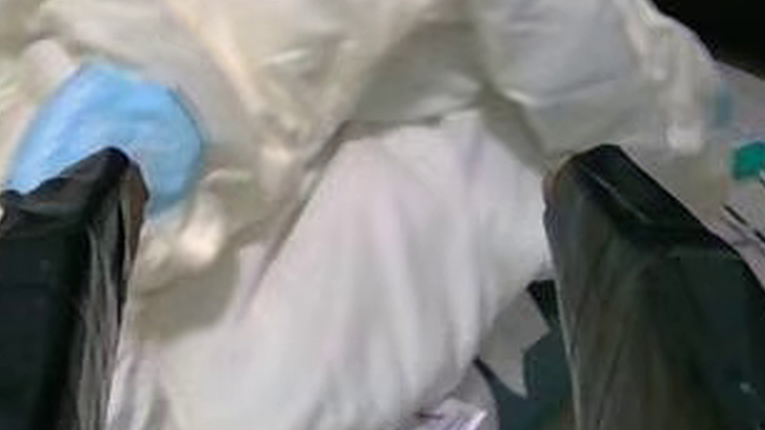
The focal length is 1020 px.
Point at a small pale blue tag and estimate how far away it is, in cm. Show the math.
Pixel: (103, 106)
Endpoints: (31, 123), (204, 148)
Apparent span = √((204 - 31)² + (148 - 123)²) = 175 px
Physical span ≈ 7.8 cm
Depth = focal length × physical span / apparent span = 1020 × 7.8 / 175 = 45.5 cm
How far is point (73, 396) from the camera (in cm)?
7.4
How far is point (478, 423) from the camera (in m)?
0.537
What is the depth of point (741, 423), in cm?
6.8
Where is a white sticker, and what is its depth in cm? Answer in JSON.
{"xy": [443, 428], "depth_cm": 52.5}
